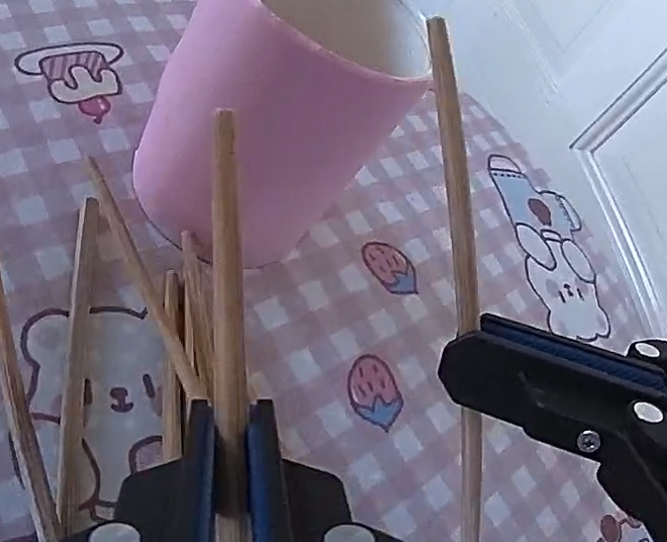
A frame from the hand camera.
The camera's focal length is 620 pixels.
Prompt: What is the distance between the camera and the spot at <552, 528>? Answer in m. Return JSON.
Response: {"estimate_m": 0.265}

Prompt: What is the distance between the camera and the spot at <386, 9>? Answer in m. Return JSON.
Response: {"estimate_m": 0.223}

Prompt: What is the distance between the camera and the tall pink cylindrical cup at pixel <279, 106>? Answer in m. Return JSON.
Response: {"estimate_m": 0.183}

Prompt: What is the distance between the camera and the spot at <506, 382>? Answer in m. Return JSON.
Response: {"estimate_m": 0.137}

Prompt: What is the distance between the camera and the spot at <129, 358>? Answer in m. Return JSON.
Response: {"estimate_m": 0.206}

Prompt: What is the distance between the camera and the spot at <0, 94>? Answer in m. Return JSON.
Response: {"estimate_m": 0.234}

